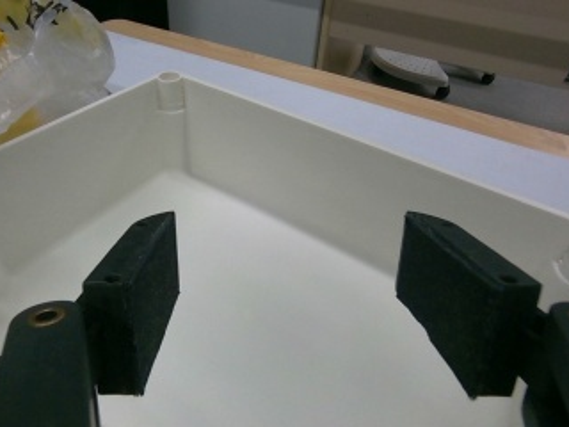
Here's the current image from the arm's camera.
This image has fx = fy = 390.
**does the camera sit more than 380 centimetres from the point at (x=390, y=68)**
nope

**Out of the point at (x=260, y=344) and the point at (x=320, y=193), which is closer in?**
the point at (x=260, y=344)

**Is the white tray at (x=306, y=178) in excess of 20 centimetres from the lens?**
yep

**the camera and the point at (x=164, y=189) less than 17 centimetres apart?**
nope

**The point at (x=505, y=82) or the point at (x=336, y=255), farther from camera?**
the point at (x=505, y=82)

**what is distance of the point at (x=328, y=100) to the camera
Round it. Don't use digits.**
forty-four centimetres

